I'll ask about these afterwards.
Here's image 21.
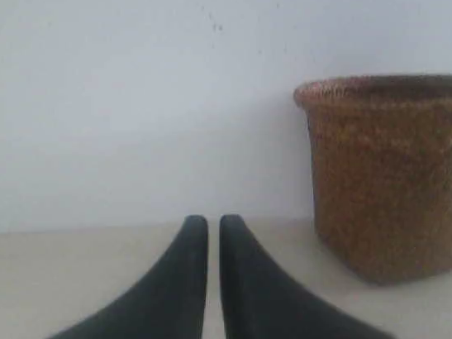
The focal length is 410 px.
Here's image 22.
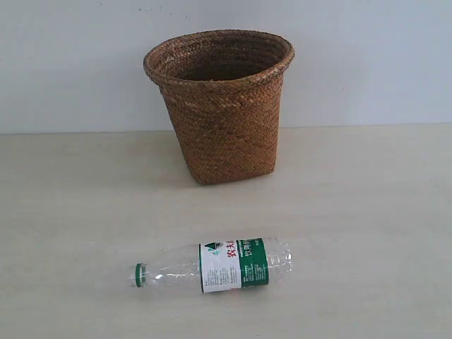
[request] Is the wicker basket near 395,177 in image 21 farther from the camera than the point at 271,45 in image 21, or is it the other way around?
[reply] the point at 271,45 in image 21
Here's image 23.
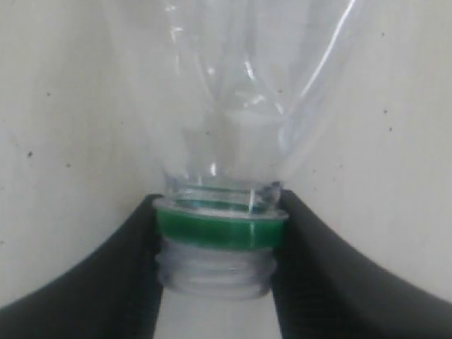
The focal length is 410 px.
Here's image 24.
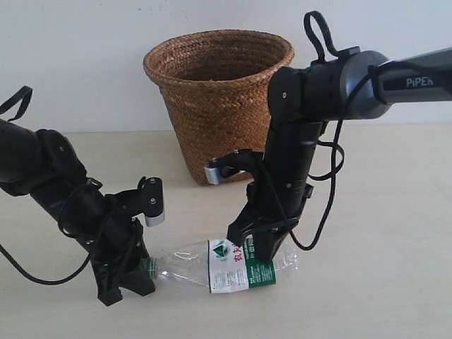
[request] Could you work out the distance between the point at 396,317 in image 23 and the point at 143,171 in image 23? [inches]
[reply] around 3.4 inches
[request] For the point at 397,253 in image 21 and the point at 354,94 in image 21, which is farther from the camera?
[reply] the point at 354,94 in image 21
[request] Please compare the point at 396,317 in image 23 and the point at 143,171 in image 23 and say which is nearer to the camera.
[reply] the point at 396,317 in image 23
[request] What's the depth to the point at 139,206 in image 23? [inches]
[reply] around 4.5 inches
